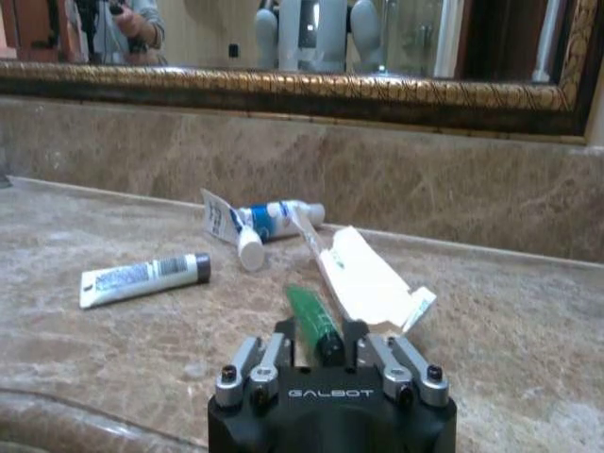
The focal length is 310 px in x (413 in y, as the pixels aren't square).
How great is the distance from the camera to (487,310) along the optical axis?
1.035 ft

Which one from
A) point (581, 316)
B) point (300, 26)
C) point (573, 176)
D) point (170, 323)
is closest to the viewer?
point (170, 323)

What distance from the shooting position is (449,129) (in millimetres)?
451

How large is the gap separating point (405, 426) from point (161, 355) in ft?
0.626

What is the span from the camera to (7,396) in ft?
0.639

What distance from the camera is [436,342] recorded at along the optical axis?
0.268m

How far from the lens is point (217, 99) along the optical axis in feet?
1.692

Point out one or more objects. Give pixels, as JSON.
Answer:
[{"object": "white packet", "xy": [363, 277]}]

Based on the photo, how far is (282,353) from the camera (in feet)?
0.514

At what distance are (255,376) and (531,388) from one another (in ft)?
0.723

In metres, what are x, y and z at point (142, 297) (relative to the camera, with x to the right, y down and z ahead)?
(-0.159, 0.047, 0.295)

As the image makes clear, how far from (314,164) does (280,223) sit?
11.0cm

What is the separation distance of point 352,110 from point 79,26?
1.551 metres

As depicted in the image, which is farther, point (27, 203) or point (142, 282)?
point (27, 203)

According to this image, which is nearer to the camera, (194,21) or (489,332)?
(489,332)

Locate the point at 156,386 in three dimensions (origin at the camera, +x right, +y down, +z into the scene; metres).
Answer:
(-0.101, 0.078, 0.206)

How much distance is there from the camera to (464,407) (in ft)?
0.687

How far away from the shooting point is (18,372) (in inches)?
8.23
